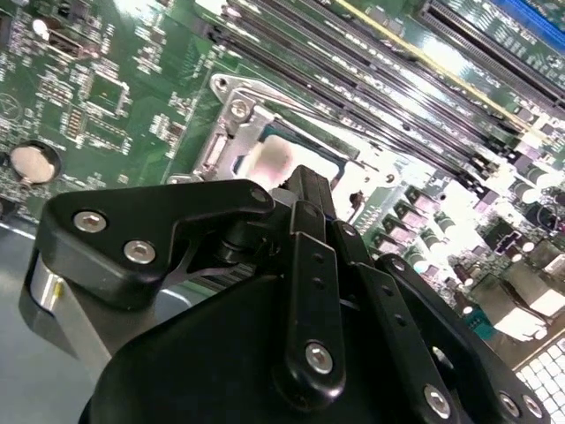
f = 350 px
The surface at x=93, y=74 appears at a camera distance of 158 mm.
The camera sees the surface at x=48, y=31 at a depth of 139 mm.
The range offset of the surface at x=523, y=368 beyond the surface at x=41, y=87 is 33 mm.
The range from the camera to the surface at x=84, y=278 is 70 mm.
